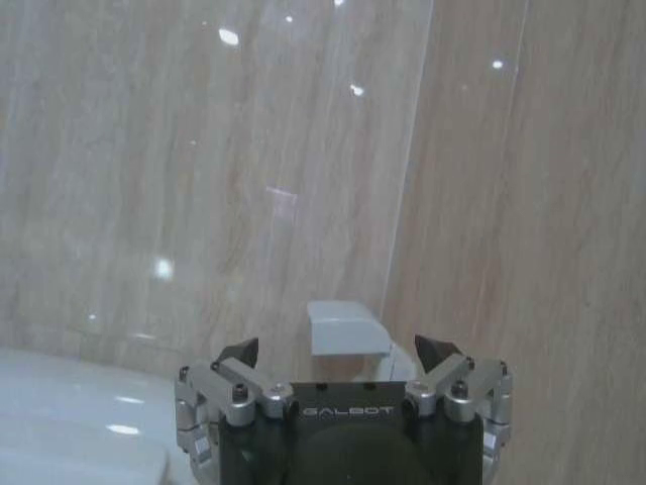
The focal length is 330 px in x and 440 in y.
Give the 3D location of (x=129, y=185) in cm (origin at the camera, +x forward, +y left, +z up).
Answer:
(57.7, 35.1, 8.2)

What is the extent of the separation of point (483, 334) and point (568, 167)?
150 millimetres

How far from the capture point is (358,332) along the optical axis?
0.478 m

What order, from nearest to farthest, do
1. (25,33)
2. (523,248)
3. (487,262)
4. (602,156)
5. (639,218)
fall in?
(639,218)
(602,156)
(523,248)
(487,262)
(25,33)

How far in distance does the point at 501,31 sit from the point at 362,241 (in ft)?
1.117

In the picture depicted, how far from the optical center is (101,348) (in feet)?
1.900

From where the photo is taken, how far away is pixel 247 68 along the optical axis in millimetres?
606

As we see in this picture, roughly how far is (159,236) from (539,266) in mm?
579

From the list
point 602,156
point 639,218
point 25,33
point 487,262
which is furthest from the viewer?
point 25,33

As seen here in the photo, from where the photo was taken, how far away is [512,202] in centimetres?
35.0

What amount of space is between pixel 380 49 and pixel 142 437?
627 mm

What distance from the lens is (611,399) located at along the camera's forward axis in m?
0.216

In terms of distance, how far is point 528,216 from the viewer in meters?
0.322

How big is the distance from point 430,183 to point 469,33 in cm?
18.1

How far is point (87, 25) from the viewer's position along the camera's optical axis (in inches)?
22.22

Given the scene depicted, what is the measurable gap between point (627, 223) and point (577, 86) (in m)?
0.116

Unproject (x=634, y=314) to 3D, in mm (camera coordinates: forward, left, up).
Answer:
(213, -206, -34)

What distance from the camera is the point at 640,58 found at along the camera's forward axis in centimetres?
23.9

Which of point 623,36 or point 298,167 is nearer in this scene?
point 623,36

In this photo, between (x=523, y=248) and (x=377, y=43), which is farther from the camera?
(x=377, y=43)

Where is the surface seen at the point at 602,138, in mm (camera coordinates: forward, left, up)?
(257, -223, 65)

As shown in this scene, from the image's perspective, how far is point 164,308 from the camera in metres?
0.592

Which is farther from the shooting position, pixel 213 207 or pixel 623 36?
pixel 213 207
